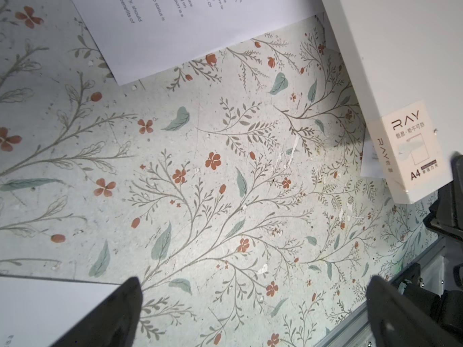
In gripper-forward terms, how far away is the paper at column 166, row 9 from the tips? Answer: 16.9 cm.
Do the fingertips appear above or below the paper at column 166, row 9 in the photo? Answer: Below.
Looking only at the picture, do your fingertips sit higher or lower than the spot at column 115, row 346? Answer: Higher.
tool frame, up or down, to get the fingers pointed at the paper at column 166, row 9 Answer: Up.
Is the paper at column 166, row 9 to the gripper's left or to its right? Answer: Left.
